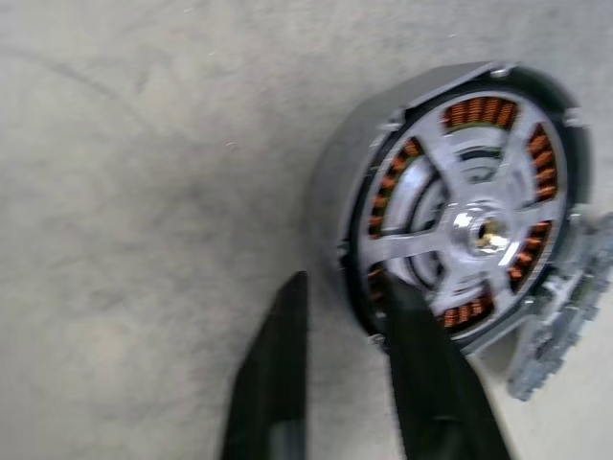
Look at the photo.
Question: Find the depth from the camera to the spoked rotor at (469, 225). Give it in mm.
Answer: around 108 millimetres

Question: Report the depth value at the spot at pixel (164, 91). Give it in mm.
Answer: around 87 millimetres

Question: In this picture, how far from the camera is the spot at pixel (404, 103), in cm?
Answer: around 9 centimetres

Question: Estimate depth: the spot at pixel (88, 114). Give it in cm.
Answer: around 8 centimetres

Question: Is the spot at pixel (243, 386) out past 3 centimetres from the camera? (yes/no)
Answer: yes

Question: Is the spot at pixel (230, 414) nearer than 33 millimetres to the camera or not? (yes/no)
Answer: no

